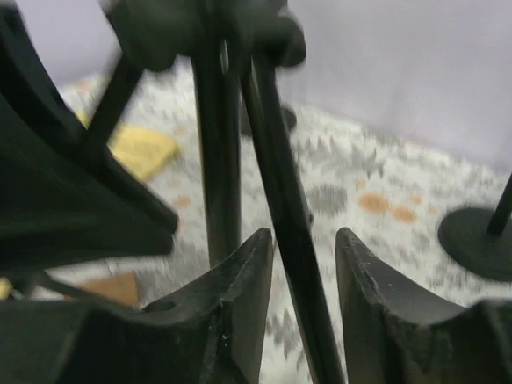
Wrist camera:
**If the goal is to get the round-based holder located at x=501, y=257 farther from the photo's vertical midline, should I tap its right or left side?**
Left.

**If the gripper swept sideways toward the small wooden block located at x=116, y=286, which of its sides, right or left, would the gripper reach first, as seen from the camera?**
Right.

